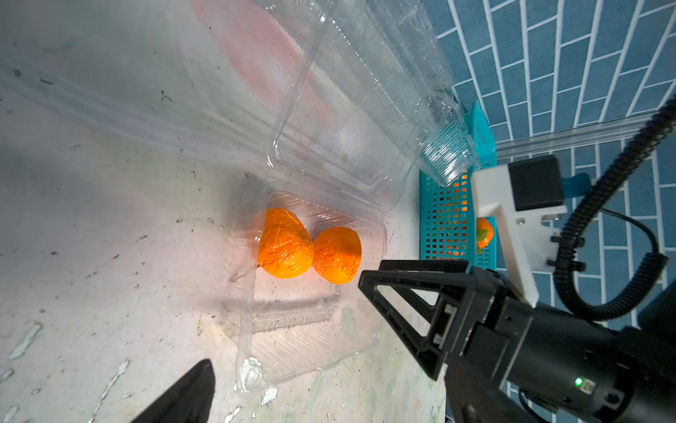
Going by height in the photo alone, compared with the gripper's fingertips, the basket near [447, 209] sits higher.
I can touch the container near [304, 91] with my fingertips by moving 29mm to the left, 92mm up and 223mm forward.
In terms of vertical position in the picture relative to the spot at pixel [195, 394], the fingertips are further up.
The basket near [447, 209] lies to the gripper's right.
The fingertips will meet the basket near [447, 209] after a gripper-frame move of 218mm to the right, 89mm down and 345mm forward.
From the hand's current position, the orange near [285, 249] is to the left.
